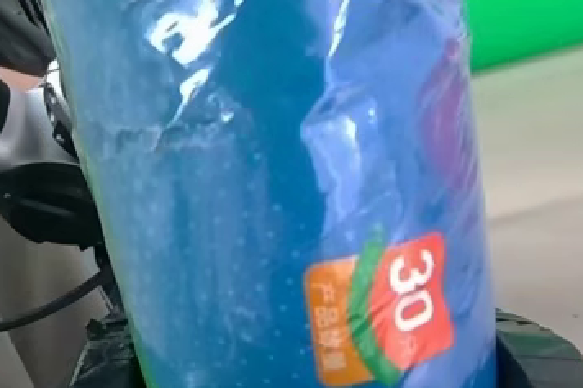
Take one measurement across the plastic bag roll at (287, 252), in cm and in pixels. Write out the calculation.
Real size ≈ 3.7 cm
Opposite edges: (119, 279), (483, 221)
Size in the image = √((483 − 119)² + (279 − 221)²) = 369 px
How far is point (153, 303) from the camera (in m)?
0.063
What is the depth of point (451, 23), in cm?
6.1
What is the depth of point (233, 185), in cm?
5.8
